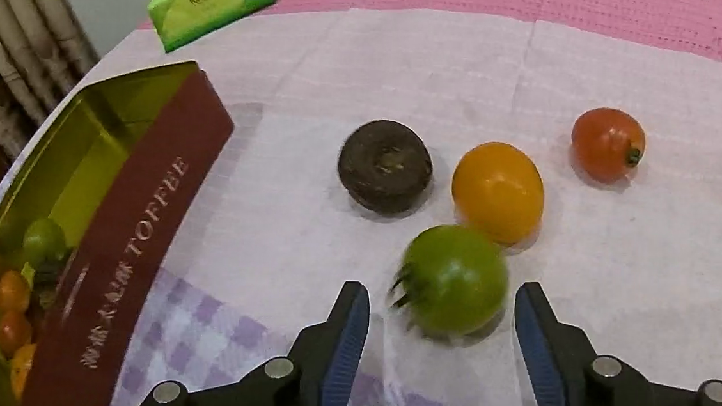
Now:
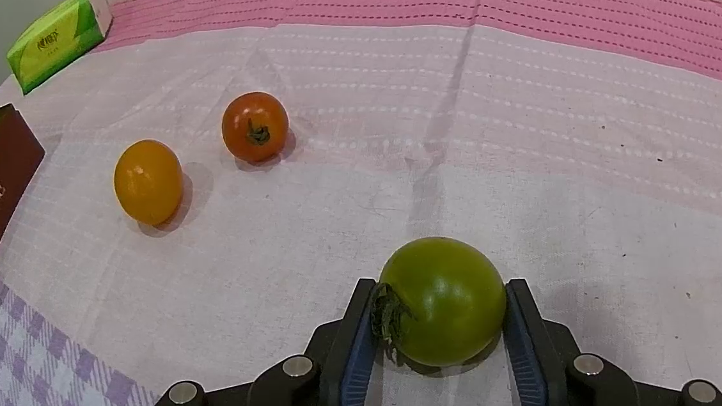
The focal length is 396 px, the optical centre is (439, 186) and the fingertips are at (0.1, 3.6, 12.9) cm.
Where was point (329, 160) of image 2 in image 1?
[674, 188]
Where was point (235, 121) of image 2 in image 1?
[603, 139]
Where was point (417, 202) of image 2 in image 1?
out of view
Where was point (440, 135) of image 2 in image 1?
out of view
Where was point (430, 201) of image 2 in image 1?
out of view
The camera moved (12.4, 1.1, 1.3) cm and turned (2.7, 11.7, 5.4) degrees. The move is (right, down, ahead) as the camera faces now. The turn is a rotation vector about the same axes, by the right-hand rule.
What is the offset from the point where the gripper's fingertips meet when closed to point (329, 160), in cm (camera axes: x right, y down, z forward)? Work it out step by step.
In image 1: (674, 188)
Lens distortion: too large to triangulate
Depth ≈ 16.7 cm
Right of the camera ≈ -4.8 cm
Down from the camera ≈ -1.1 cm
From the fingertips = (right, down, depth) − fingertips = (-4.8, -1.1, 16.7) − (0.1, 3.6, 12.9) = (-4.9, -4.7, 3.8) cm
Is that point where the fingertips would close? no
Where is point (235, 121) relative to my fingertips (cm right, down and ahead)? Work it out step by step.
In image 1: (603, 139)
Lens distortion: too large to triangulate
Depth ≈ 15.1 cm
Right of the camera ≈ -8.7 cm
Down from the camera ≈ -2.8 cm
From the fingertips = (right, down, depth) − fingertips = (-8.7, -2.8, 15.1) − (0.1, 3.6, 12.9) = (-8.8, -6.4, 2.2) cm
Is that point where the fingertips would close? no
